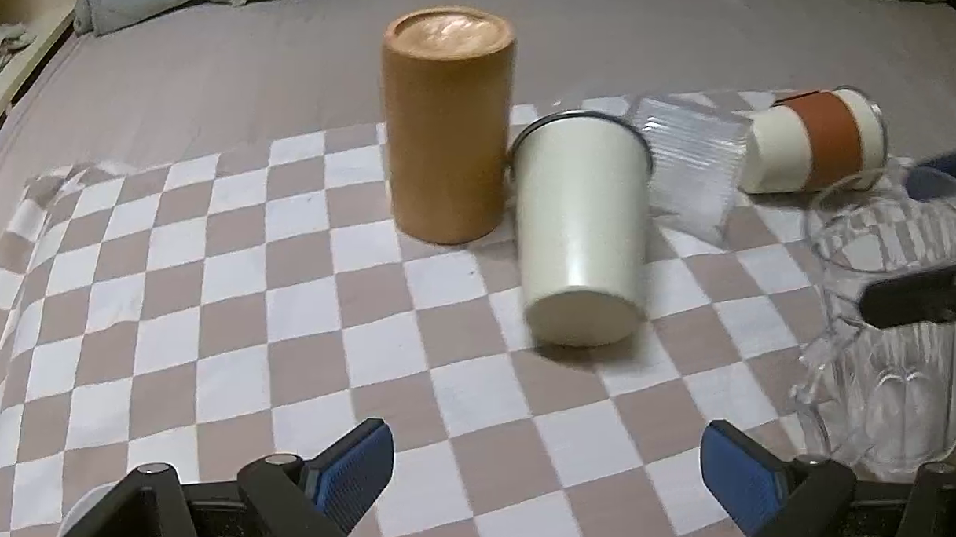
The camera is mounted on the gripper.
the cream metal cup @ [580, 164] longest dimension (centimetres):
12.2
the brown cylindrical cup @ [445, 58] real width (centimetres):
6.3
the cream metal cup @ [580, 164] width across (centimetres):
6.5
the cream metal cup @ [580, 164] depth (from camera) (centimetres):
28.8
